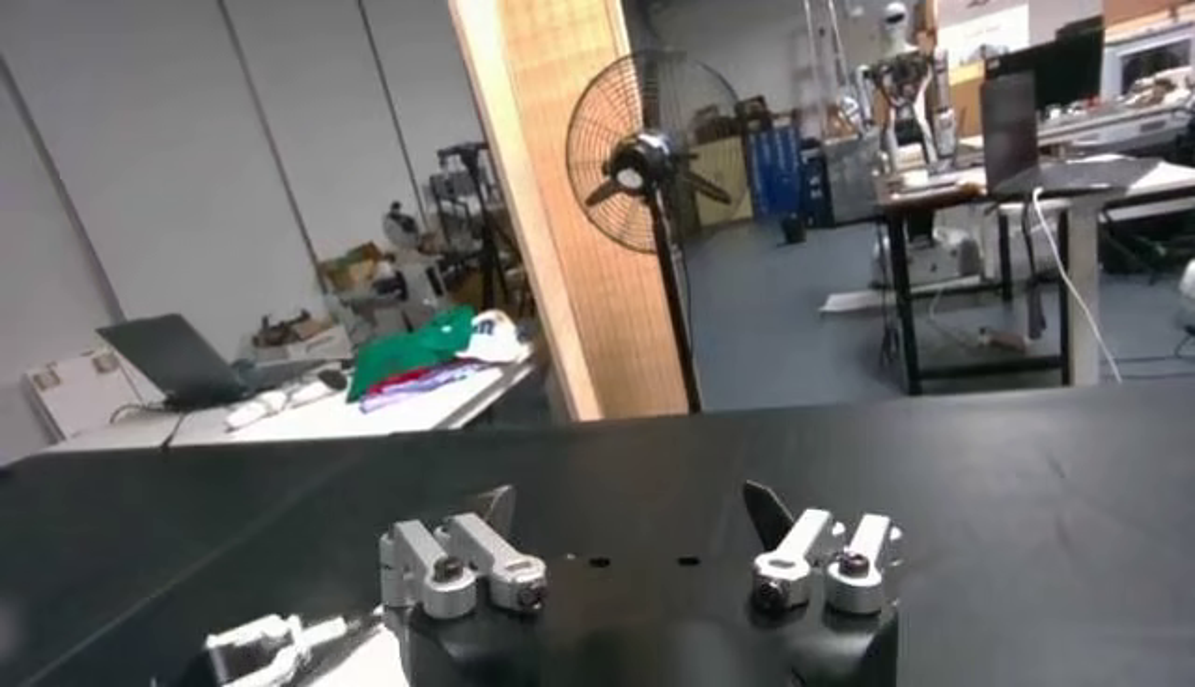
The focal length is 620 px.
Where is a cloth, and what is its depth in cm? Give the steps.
Pixel: (396, 353)
Edge pixels: (355, 374), (468, 326)
Span in pixels = √((468 - 355)² + (374 - 326)²) = 123 px
Real span ≈ 25.9 cm
Depth = focal length · real span / span in pixels = 620 · 25.9 / 123 = 130.6 cm
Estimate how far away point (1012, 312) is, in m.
2.893
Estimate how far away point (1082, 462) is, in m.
0.492
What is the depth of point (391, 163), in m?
4.927
